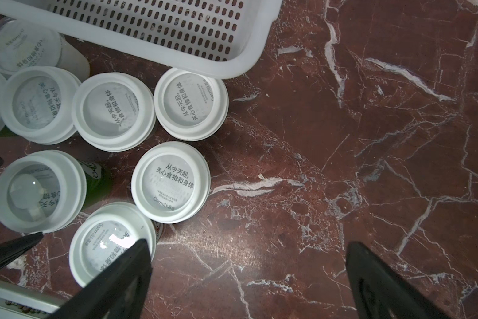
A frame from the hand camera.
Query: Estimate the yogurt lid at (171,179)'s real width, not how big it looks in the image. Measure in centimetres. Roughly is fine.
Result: 7 cm.
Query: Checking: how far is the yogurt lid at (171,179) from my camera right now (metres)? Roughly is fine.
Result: 0.20 m.
